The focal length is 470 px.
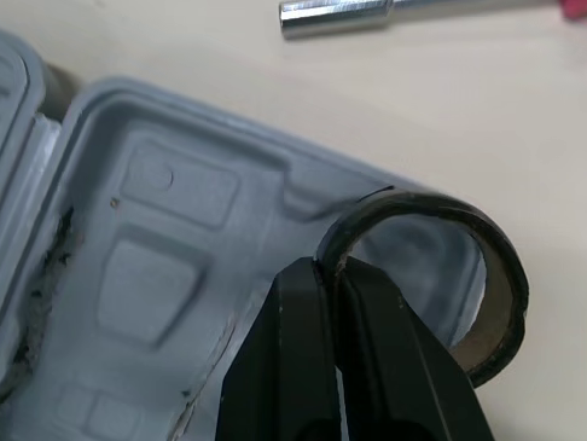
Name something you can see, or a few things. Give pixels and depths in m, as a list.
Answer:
- roll (506,291): 0.103 m

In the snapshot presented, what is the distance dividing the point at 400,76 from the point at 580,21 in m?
0.05

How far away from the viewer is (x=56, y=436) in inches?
5.00

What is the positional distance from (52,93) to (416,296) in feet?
0.38

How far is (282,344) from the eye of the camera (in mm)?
66

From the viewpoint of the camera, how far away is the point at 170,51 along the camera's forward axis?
14.2 centimetres

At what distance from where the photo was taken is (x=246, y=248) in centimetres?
12.9

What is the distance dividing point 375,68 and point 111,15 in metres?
0.08

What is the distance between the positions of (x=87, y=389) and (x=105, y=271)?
0.109 ft

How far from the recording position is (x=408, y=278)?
0.12 m

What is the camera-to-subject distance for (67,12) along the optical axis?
14.3 centimetres

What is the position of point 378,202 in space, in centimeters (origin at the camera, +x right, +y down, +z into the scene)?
(1.8, -0.4, 10.2)

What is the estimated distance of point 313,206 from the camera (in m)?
0.12

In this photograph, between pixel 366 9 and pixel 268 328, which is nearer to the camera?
pixel 268 328

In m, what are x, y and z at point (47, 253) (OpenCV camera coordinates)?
(-0.067, 0.009, 0.127)

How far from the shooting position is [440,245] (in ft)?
0.40

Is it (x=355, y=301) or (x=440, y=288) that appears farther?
(x=440, y=288)

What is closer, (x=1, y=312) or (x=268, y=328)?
(x=268, y=328)
